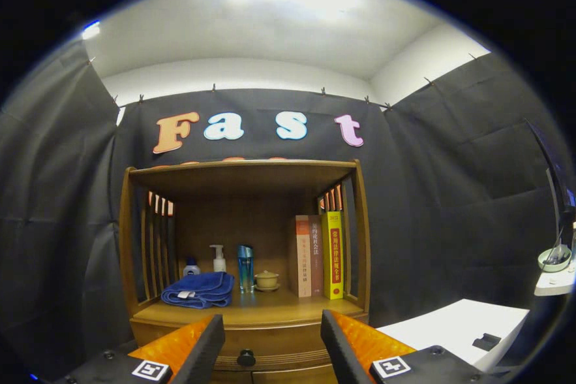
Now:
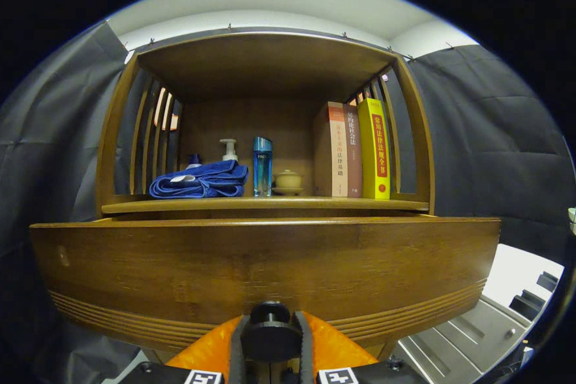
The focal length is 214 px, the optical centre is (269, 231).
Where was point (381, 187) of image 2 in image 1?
[335, 291]
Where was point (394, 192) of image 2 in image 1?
[345, 294]
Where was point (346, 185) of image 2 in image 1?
[310, 288]
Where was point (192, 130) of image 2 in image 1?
[185, 232]
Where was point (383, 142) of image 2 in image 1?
[339, 254]
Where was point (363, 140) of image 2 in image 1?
[324, 249]
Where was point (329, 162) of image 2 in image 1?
[296, 269]
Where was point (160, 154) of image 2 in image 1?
[163, 255]
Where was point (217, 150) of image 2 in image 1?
[208, 251]
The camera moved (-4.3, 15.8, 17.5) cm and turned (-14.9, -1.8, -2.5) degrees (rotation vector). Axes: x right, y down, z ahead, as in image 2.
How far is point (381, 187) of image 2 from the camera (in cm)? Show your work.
In image 1: (335, 291)
Lens distortion: too large to triangulate
Depth ≈ 40.8 cm
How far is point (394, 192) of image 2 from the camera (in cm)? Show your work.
In image 1: (345, 294)
Lens distortion: too large to triangulate
Depth ≈ 39.4 cm
